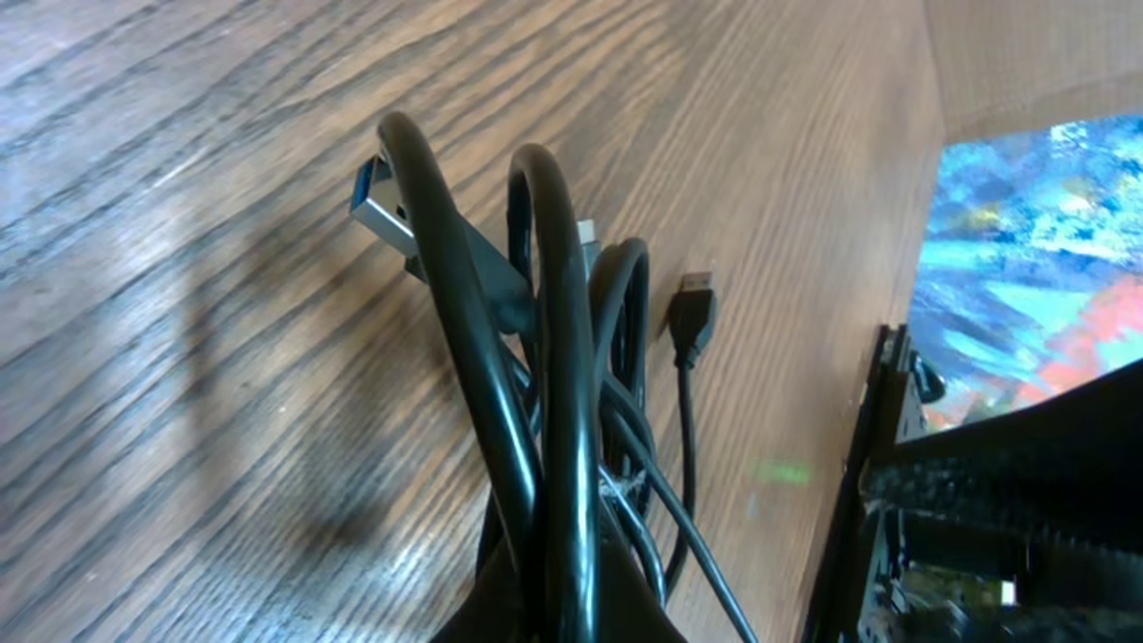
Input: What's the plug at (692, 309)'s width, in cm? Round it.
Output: 2 centimeters
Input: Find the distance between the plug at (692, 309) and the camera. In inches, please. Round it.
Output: Roughly 9 inches.
